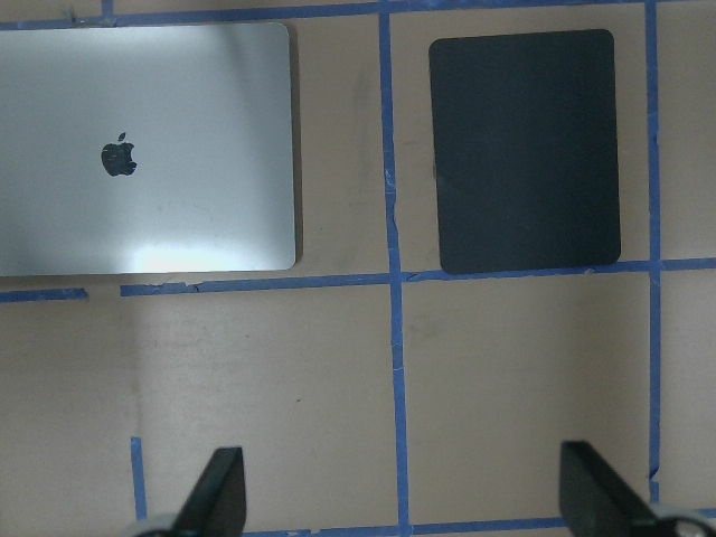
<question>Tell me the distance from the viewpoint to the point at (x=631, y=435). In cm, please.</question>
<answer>48.6 centimeters</answer>
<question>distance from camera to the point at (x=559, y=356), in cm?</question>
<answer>48.0 centimeters</answer>
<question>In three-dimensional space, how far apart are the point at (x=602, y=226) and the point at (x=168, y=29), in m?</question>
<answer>0.422 meters</answer>
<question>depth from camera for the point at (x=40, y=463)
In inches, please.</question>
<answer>19.1 inches</answer>
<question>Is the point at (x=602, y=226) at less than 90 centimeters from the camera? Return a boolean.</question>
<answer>True</answer>
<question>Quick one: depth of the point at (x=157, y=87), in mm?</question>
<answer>455 millimeters</answer>
